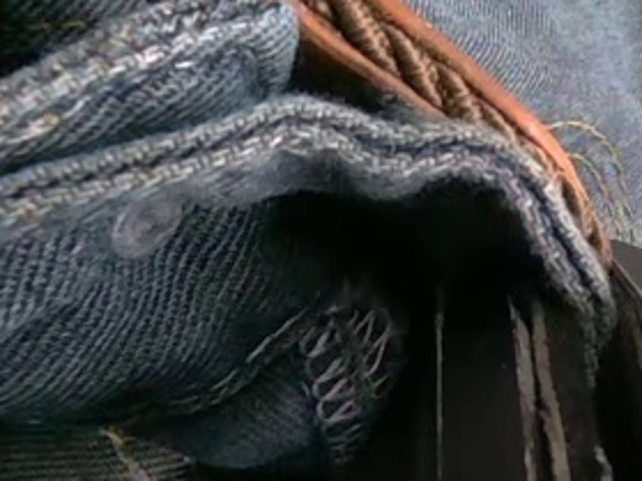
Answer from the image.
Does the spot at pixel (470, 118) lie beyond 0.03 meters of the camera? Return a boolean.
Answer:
true
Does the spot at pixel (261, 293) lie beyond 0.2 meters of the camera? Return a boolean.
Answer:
false
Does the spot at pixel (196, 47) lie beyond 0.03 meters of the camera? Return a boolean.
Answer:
true
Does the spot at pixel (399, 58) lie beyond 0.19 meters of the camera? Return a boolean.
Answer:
false
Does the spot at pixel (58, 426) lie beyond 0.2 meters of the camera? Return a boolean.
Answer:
false
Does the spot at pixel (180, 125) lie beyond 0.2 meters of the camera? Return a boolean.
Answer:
false
